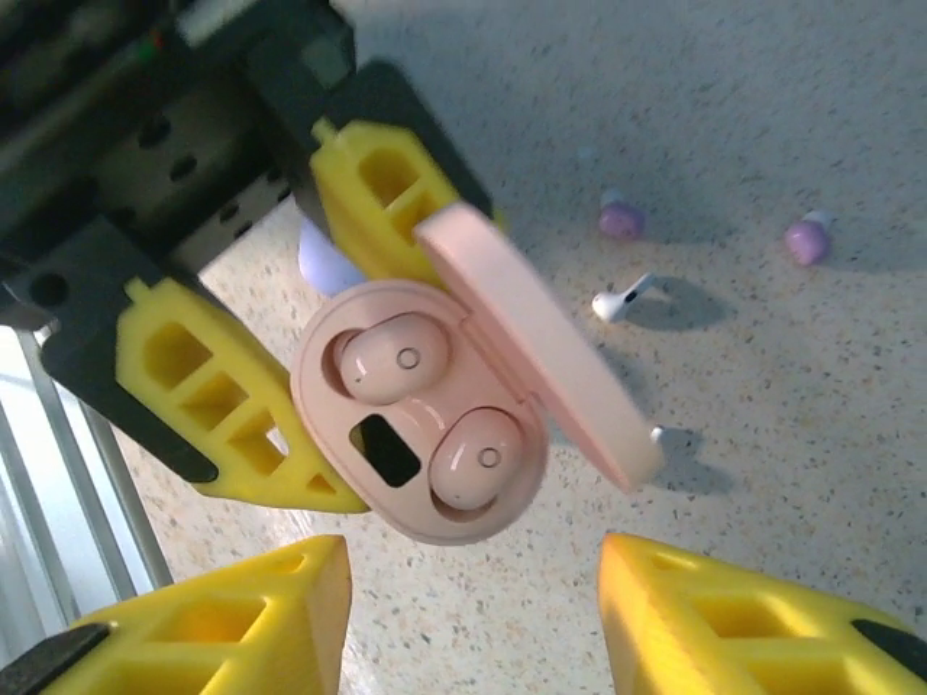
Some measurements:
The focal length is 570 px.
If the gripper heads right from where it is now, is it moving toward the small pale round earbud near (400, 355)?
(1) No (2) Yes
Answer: (1)
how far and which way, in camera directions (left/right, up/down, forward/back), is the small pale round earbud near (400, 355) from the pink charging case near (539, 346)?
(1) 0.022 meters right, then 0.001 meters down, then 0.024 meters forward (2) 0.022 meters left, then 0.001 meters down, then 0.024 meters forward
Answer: (2)
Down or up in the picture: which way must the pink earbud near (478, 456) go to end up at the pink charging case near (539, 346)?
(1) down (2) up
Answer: (2)
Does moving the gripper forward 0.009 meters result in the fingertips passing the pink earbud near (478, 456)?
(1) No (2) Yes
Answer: (1)
